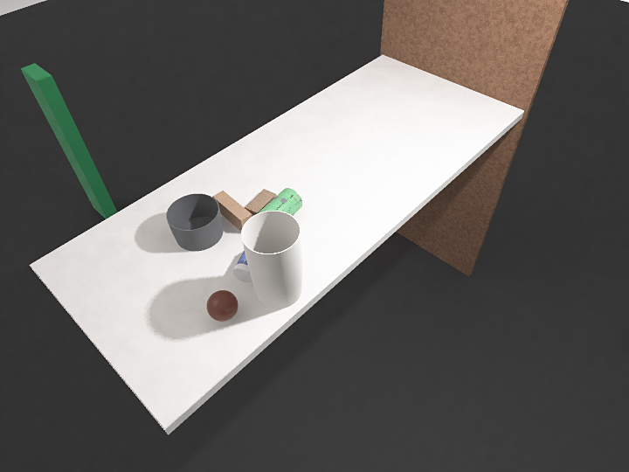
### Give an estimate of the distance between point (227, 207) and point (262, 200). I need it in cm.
10 cm.

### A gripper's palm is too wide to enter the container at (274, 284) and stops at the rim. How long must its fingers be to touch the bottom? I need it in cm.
19 cm.

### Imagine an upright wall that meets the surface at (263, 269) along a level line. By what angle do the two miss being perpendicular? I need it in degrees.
89 degrees.

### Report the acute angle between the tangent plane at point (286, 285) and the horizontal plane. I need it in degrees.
88 degrees.

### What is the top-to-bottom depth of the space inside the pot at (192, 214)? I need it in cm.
8 cm.

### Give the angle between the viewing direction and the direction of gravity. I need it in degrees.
42 degrees.

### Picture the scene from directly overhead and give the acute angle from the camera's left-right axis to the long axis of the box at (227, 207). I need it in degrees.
47 degrees.

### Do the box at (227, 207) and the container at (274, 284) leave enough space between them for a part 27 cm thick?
No.

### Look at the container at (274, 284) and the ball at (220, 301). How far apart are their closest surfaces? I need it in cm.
4 cm.

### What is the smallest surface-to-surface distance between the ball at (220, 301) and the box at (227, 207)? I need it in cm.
21 cm.

